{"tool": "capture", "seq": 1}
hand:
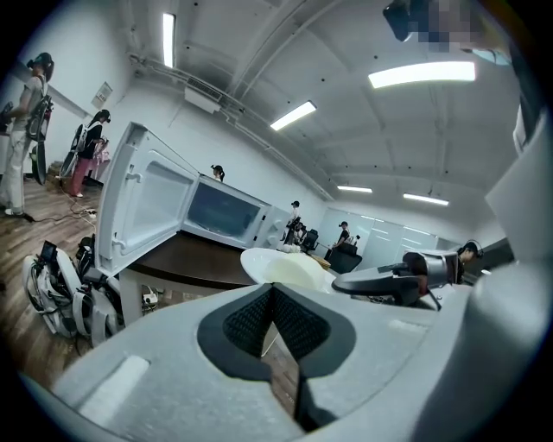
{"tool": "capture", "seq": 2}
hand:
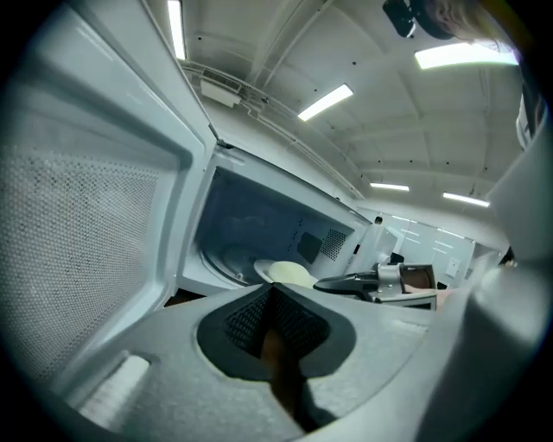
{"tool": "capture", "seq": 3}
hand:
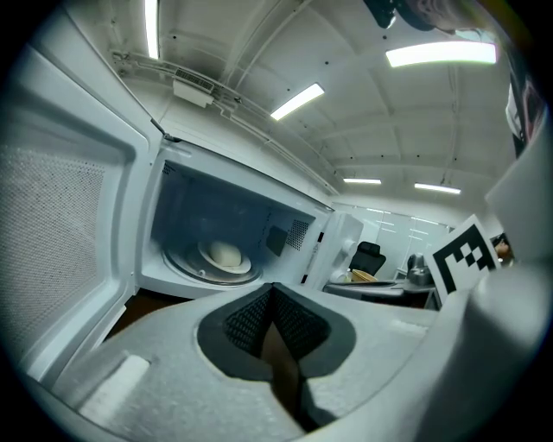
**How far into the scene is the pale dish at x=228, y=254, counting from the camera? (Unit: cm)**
27 cm.

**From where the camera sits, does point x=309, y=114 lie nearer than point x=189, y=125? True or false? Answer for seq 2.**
False.

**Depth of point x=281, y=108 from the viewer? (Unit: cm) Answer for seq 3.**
200 cm.

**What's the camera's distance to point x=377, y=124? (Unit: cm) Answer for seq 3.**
222 cm.

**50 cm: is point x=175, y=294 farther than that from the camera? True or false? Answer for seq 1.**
True.

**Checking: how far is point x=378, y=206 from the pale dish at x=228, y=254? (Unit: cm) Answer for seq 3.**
531 cm.

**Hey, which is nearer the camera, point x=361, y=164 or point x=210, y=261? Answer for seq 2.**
Point x=210, y=261.

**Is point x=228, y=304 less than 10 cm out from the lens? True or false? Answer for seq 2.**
True.

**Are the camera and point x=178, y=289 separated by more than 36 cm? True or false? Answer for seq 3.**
False.

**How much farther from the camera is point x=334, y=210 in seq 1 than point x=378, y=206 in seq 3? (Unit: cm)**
141 cm.

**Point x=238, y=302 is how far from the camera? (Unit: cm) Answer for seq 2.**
7 cm.

